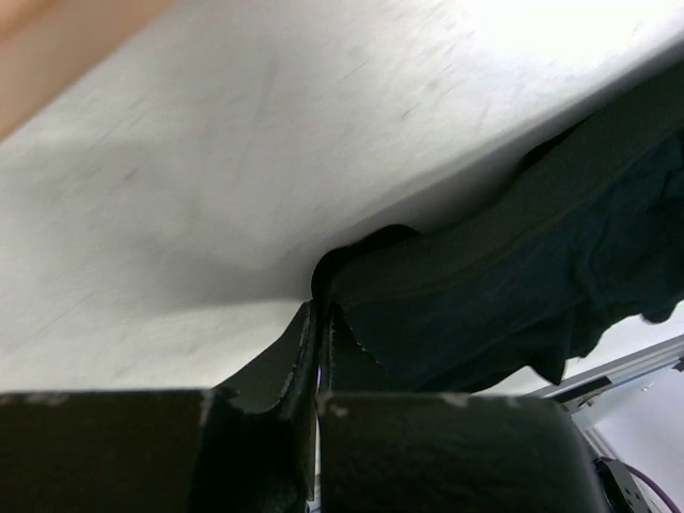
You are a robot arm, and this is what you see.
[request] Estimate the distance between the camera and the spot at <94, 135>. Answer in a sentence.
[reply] Measured from the camera, the spot at <94, 135> is 8.8 cm away.
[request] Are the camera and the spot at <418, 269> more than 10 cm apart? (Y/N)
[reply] Y.
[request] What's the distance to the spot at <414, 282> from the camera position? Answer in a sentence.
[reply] Measured from the camera, the spot at <414, 282> is 14.2 cm away.
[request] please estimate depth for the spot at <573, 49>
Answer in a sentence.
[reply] Along the camera's viewing axis, the spot at <573, 49> is 12.1 cm out.
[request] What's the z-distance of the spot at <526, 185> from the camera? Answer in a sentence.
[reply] The camera sees the spot at <526, 185> at a depth of 14.3 cm.
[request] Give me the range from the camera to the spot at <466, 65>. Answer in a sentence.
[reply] Along the camera's viewing axis, the spot at <466, 65> is 11.1 cm out.
